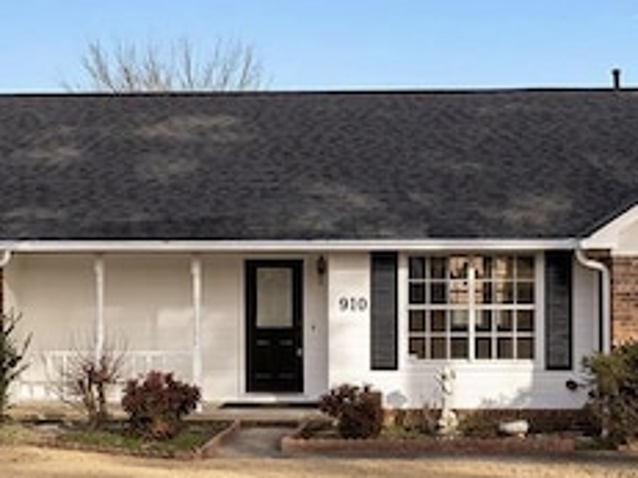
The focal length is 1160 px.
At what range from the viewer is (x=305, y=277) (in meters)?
17.6

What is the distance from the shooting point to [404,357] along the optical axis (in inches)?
638

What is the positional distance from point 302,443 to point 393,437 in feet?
3.90

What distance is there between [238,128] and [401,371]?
6.08 metres

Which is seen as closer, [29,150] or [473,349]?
[473,349]

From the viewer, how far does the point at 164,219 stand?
17.1 metres

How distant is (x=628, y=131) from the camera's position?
61.8ft

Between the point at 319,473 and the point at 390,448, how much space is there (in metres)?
2.19

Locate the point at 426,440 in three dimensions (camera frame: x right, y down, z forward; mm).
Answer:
(1360, 2529, 14487)

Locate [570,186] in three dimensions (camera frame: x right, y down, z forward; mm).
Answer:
(3749, -780, 17029)

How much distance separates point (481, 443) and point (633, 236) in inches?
134

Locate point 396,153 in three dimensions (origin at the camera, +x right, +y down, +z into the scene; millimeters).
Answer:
(1258, -1380, 18600)

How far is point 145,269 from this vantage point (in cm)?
1784

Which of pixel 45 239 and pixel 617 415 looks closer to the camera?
pixel 617 415

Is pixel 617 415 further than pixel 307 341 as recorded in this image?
No

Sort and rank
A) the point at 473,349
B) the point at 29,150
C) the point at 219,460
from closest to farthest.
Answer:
the point at 219,460 < the point at 473,349 < the point at 29,150

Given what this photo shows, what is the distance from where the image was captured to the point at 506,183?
1724cm

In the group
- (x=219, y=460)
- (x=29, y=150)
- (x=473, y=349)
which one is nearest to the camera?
(x=219, y=460)

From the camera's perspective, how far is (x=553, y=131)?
19074mm

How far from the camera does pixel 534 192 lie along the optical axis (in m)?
16.9

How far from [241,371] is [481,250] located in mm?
4305

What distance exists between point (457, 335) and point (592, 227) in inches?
95.1

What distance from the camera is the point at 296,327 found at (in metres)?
17.7
